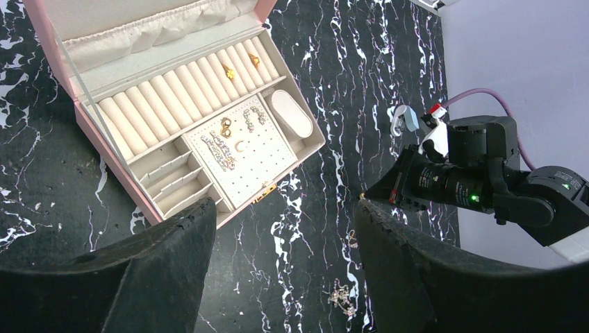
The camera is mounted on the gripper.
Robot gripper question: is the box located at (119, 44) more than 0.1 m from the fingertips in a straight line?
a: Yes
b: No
a
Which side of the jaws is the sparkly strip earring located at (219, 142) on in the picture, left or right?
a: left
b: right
a
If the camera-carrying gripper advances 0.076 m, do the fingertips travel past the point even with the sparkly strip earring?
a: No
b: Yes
a
